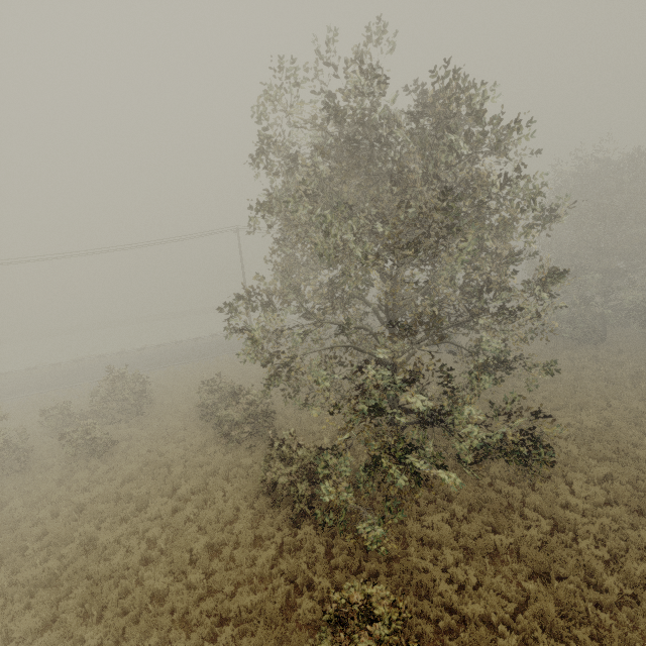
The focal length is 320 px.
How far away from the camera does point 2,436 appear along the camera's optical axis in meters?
15.5

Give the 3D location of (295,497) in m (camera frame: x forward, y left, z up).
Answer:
(11.08, 0.95, -5.97)

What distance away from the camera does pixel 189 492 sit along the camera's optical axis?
13.4 meters

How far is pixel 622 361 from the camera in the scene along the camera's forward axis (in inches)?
867

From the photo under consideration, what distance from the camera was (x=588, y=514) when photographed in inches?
416

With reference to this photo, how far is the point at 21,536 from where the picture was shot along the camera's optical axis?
12188 mm

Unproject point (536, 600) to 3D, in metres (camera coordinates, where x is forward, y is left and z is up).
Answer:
(8.30, -5.48, -7.12)

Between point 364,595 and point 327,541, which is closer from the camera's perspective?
point 364,595

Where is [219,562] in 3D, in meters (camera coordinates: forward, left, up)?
(10.00, 3.20, -7.42)

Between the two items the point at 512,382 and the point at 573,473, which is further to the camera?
the point at 512,382

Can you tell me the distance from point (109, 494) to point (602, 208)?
3463cm

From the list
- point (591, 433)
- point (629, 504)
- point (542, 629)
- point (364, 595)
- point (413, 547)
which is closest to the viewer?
point (364, 595)

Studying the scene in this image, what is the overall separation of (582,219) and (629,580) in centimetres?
2355

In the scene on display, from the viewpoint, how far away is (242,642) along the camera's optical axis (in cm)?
779

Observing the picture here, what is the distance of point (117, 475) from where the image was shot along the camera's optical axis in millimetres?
15070

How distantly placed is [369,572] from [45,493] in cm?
1443

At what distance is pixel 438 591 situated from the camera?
8656 millimetres

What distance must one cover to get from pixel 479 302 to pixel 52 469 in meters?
21.0

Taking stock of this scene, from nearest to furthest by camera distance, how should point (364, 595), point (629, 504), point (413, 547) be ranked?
point (364, 595)
point (413, 547)
point (629, 504)

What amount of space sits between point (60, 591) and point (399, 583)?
408 inches

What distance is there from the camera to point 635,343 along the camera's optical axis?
24859 mm

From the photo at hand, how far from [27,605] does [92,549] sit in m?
1.95

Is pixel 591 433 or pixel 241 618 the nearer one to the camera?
pixel 241 618
